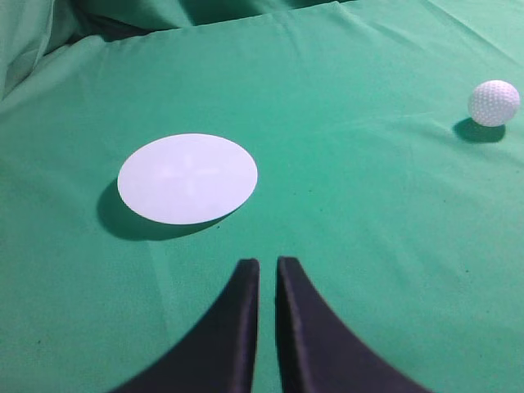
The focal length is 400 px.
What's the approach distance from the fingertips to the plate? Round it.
About 0.22 m.

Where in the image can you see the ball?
(494,103)

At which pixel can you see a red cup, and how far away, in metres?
Not found.

